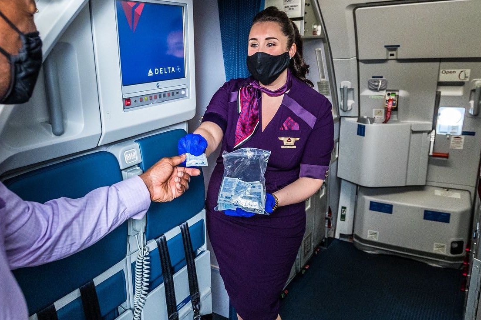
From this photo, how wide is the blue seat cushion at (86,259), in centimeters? 36 centimeters.
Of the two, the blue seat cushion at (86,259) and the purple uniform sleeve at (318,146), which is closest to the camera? The blue seat cushion.
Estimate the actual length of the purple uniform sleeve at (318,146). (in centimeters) 25 centimeters.
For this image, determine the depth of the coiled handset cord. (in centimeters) 138 centimeters.
